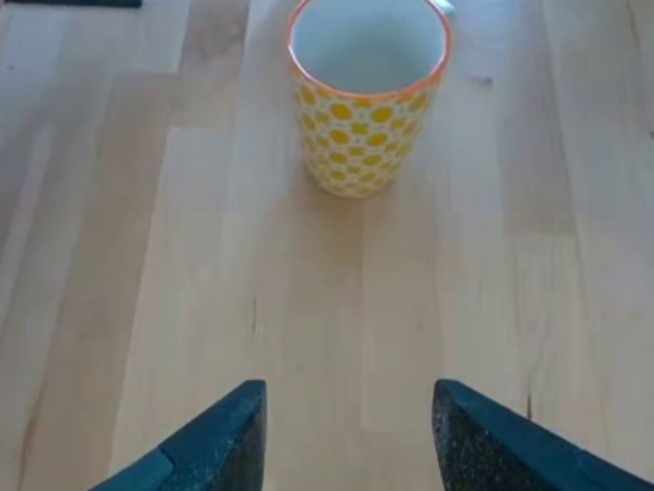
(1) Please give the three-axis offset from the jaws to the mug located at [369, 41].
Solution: 3.1 cm to the right; 9.3 cm up; 25.8 cm forward
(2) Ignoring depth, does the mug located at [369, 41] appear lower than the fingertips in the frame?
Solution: no
